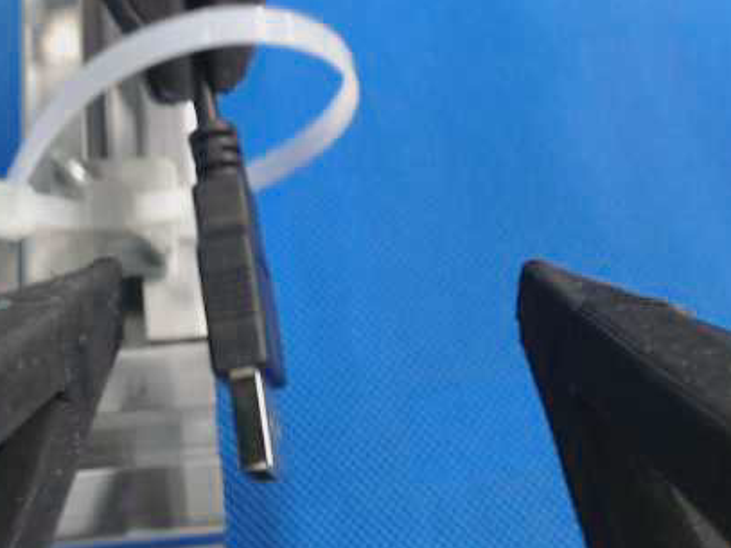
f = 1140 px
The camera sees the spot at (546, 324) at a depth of 5.5 in.
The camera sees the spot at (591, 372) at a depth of 4.9 in.
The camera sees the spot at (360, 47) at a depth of 8.7 in.
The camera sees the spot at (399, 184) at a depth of 8.2 in.
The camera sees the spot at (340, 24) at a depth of 8.8 in.
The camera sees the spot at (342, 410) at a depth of 7.5 in.
